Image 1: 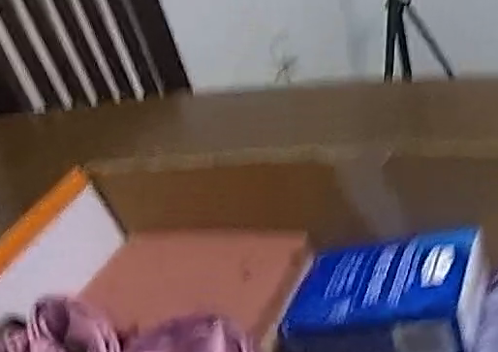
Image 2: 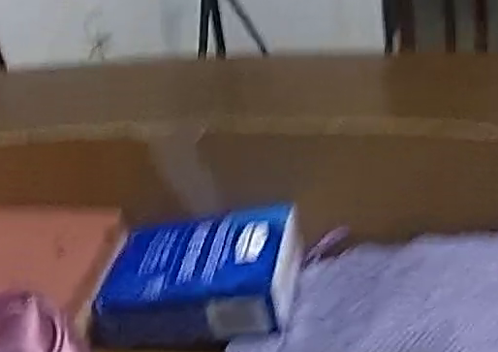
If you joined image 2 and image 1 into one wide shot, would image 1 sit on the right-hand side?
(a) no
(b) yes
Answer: a
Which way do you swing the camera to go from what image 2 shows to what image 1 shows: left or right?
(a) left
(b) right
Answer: a
